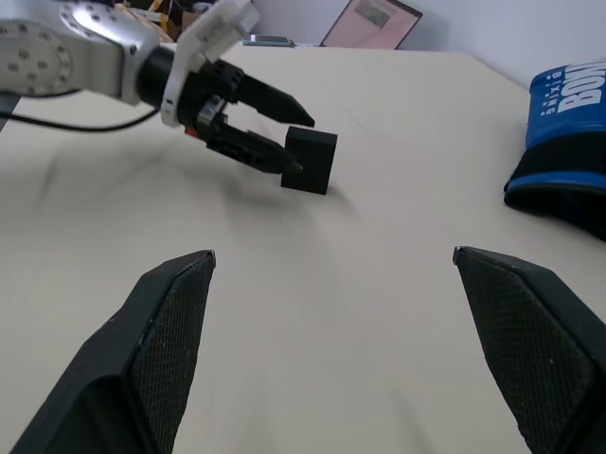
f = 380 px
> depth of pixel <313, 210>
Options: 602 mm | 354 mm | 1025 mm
354 mm
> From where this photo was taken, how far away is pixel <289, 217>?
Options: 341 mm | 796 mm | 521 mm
341 mm
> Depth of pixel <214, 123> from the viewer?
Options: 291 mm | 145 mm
291 mm
